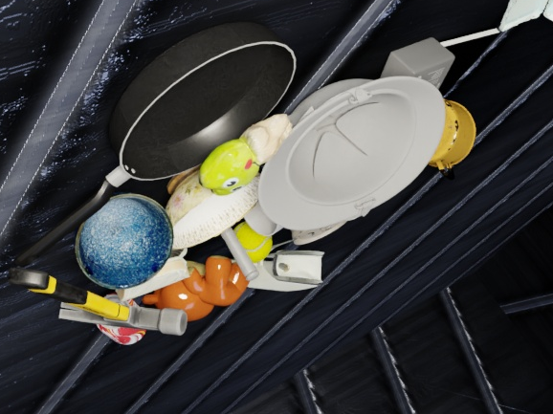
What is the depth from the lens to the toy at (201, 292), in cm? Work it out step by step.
Edges: (157, 308), (228, 257)
Real size across the line of sight ≈ 13.2 cm
Size in pixels = √((228 - 157)² + (308 - 257)²) = 87 px
Focal length ≈ 880 px
Distance from the camera = focal length · real size / size in pixels = 880 · 13.2 / 87 = 133.5 cm
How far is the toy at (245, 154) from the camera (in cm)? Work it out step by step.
Edges: (200, 183), (292, 126)
Real size across the line of sight ≈ 11.6 cm
Size in pixels = √((292 - 200)² + (183 - 126)²) = 108 px
Distance from the camera = focal length · real size / size in pixels = 880 · 11.6 / 108 = 94.5 cm
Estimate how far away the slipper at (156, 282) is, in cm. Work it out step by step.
Edges: (116, 294), (186, 261)
Real size across the line of sight ≈ 10.3 cm
Size in pixels = √((186 - 116)² + (294 - 261)²) = 77 px
Distance from the camera = focal length · real size / size in pixels = 880 · 10.3 / 77 = 117.7 cm
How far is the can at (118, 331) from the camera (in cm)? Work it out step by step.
Edges: (116, 293), (116, 343)
Real size across the line of sight ≈ 7.3 cm
Size in pixels = 343 - 293 = 50 px
Distance from the camera = focal length · real size / size in pixels = 880 · 7.3 / 50 = 128.5 cm
